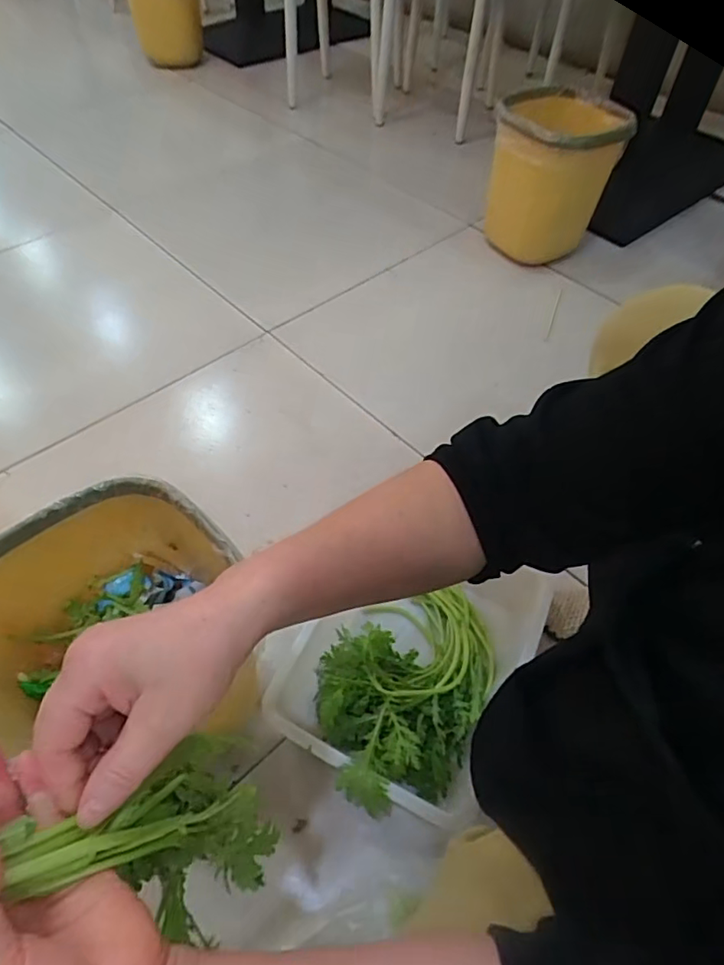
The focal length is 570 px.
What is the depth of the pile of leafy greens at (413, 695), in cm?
65.3
